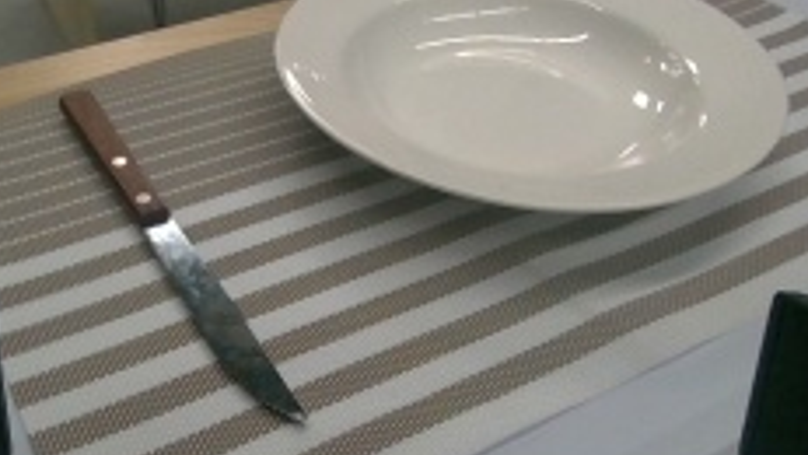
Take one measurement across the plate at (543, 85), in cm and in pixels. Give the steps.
Actual size ≈ 20.6 cm
Edge pixels: (279, 48), (786, 111)
Apparent size = √((786 − 279)² + (111 − 48)²) = 511 px
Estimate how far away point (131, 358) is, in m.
0.26
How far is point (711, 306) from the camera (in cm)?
27.3
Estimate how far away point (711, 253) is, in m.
0.29
